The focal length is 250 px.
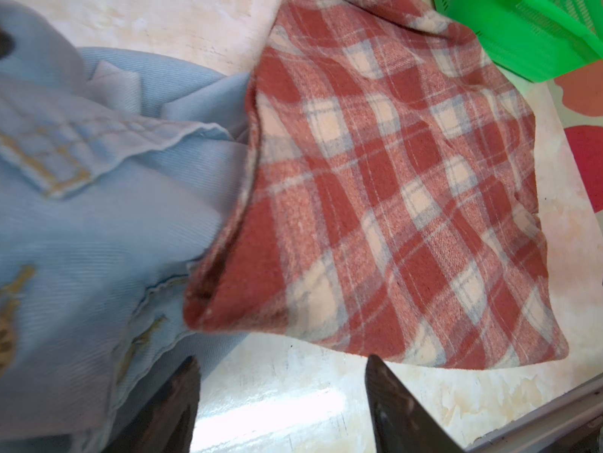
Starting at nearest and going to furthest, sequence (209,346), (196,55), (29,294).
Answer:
(29,294) < (209,346) < (196,55)

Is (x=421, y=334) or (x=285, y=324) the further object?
(x=421, y=334)

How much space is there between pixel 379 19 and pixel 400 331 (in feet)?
1.158

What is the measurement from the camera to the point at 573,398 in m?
0.331

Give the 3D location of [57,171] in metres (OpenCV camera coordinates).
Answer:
(-0.064, -0.013, 0.061)

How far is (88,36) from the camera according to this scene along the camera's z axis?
0.164 metres

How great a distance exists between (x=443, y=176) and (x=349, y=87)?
13.6 cm

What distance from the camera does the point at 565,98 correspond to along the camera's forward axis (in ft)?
2.016

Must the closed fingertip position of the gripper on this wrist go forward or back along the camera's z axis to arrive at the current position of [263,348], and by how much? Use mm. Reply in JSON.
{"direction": "forward", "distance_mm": 77}

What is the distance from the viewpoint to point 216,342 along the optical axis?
0.469 feet

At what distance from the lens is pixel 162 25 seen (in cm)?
19.2

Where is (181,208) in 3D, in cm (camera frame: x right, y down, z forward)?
(-4.2, -0.6, 8.4)

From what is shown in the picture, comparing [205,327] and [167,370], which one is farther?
[167,370]

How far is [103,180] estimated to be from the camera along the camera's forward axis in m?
0.070

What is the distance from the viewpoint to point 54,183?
0.196 feet

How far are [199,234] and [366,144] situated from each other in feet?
0.567

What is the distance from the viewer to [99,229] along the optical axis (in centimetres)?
6.8

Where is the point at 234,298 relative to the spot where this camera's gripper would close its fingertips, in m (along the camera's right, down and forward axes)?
(-0.017, -0.025, -0.007)

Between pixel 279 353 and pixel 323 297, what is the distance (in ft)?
0.247

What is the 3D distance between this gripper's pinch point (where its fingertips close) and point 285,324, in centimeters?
1.9

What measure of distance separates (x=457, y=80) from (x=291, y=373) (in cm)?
40.5

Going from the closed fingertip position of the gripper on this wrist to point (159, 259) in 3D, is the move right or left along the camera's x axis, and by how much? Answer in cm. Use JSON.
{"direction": "left", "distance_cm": 4.3}

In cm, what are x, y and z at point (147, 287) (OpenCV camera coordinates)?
(-6.0, 2.2, 9.4)

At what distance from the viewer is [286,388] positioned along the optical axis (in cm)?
17.5

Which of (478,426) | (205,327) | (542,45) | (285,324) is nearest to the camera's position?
(205,327)

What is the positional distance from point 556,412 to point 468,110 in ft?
1.119

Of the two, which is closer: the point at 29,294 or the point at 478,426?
the point at 29,294
